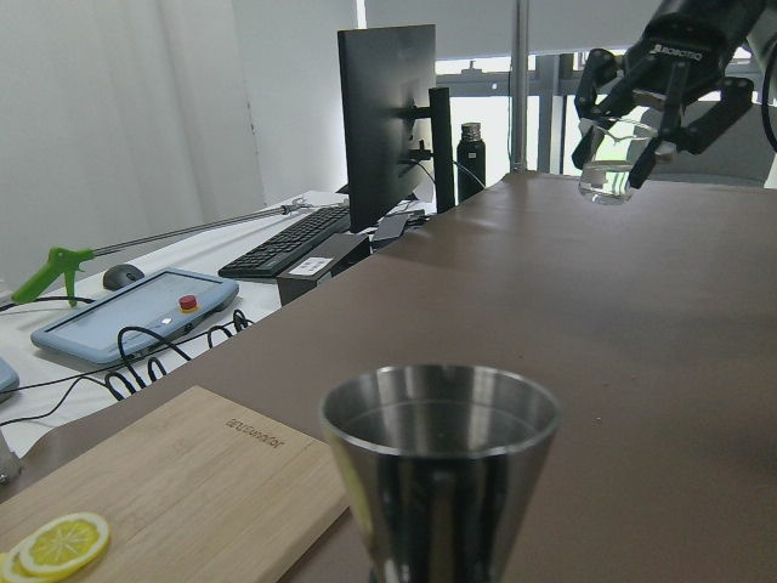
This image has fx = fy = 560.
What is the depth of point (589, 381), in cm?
57.0
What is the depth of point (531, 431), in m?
0.17
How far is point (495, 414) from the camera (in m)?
0.18
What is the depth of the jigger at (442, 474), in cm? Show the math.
Actual size ≈ 5.3 cm
Edges: (341, 474), (538, 474)
Size in pixels = 538 − 341 = 197 px
Depth = focal length × actual size ÷ size in pixels = 560 × 5.3 ÷ 197 = 15.1 cm
